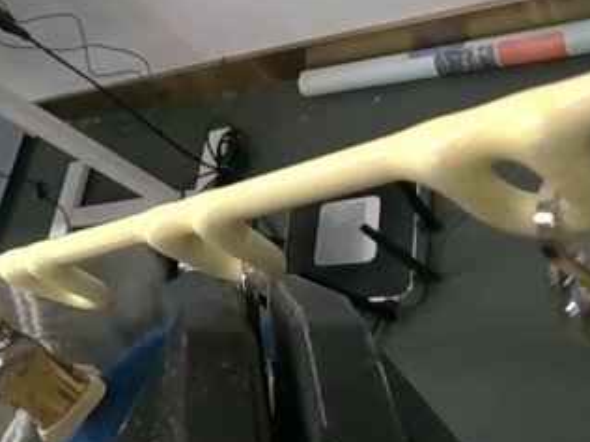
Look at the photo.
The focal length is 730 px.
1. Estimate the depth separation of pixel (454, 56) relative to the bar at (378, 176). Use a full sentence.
Pixel (454, 56) sits deeper in the scene than the bar at (378, 176), by 108.4 cm.
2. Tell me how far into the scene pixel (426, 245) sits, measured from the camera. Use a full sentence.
Relative to the camera, pixel (426, 245) sits at a depth of 108.4 cm.
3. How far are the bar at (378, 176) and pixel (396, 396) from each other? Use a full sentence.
The real-world distance between the bar at (378, 176) and pixel (396, 396) is approximately 2.4 cm.
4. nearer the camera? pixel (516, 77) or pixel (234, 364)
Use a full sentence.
Of the two, pixel (516, 77) and pixel (234, 364), the one nearest the camera is pixel (234, 364).
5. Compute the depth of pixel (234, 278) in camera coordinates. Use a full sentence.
Pixel (234, 278) sits 9.6 cm from the camera.
